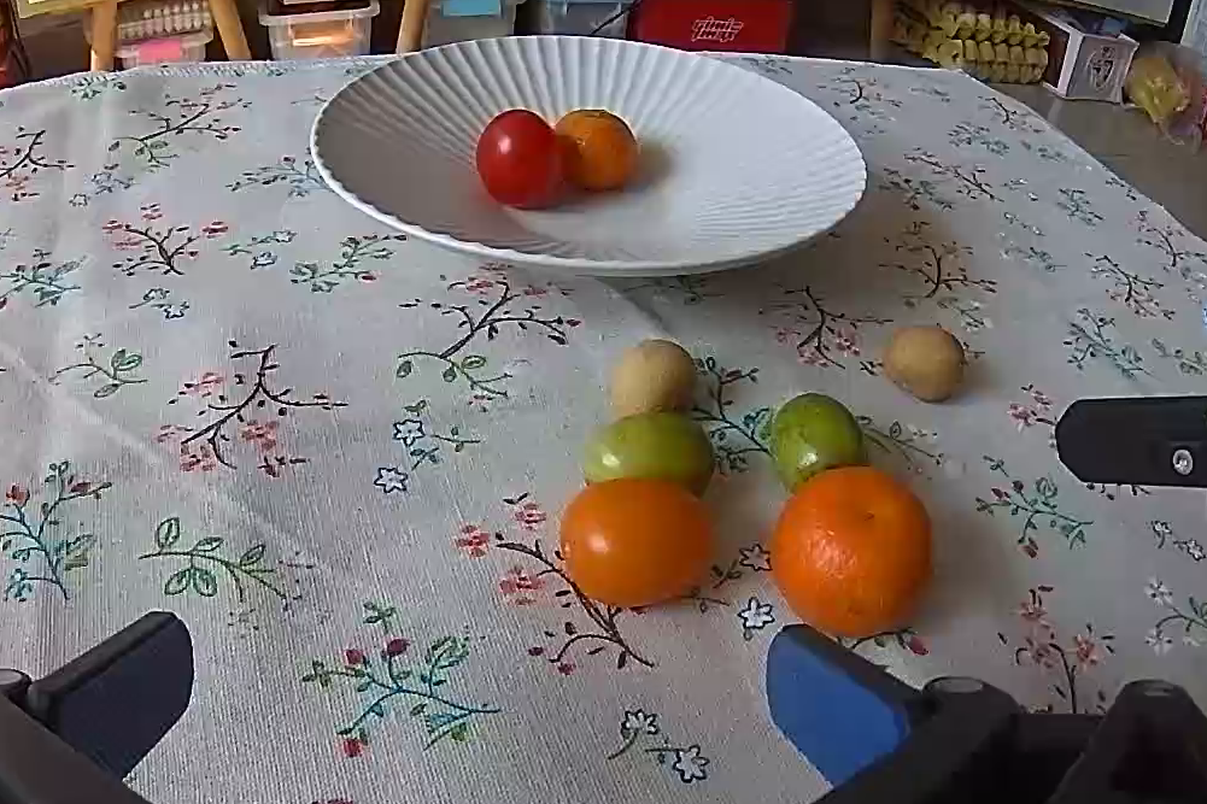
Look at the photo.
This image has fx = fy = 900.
Suppose a straight sweep across the picture passes the red tomato at (517, 158) and then the small orange at (853, 533). Does it end on the right or left side?
=> right
If you trim the photo inward from its right edge, which gets cut off first, the red tomato at (517, 158) or the small orange at (853, 533)?
=> the small orange
